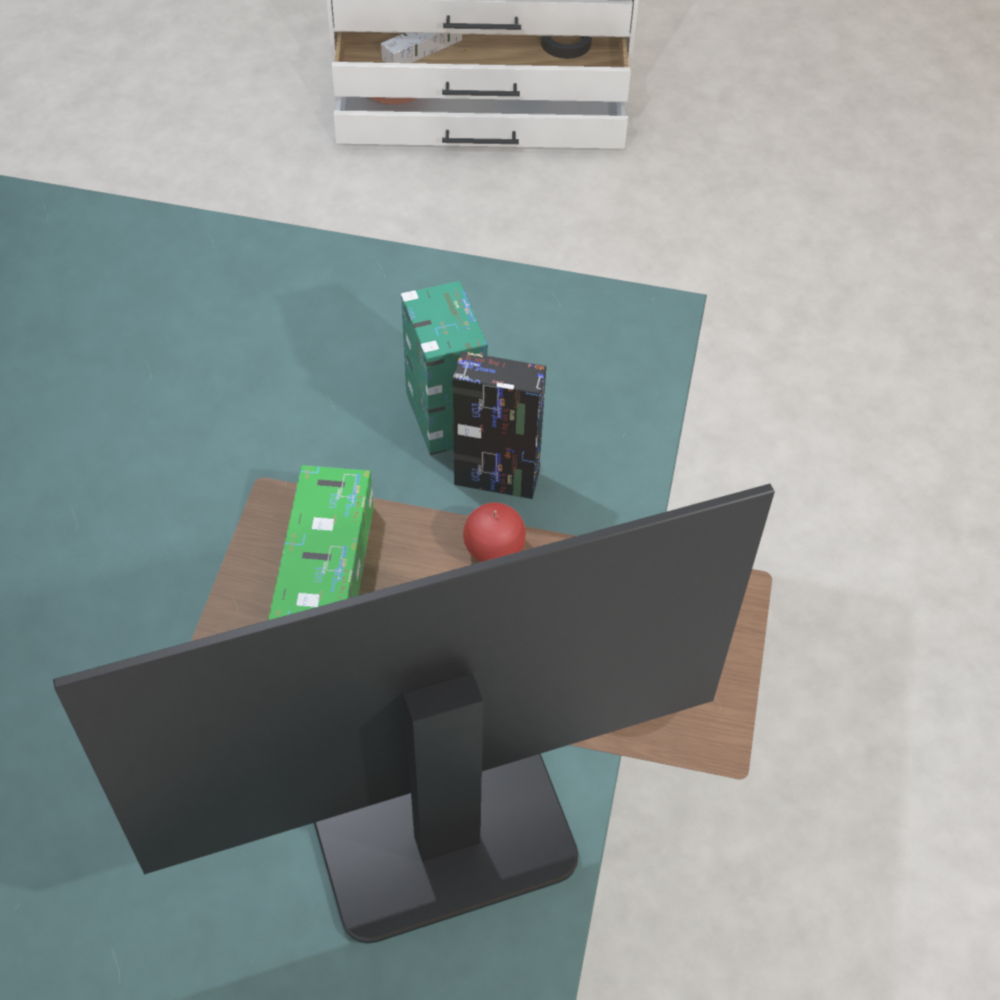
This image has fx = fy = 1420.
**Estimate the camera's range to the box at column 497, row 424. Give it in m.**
1.44 m

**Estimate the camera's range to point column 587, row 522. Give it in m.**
1.51 m

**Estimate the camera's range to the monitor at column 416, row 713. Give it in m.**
1.06 m

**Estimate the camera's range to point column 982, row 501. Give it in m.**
2.46 m

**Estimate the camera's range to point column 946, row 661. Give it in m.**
2.27 m

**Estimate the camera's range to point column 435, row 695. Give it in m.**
1.07 m

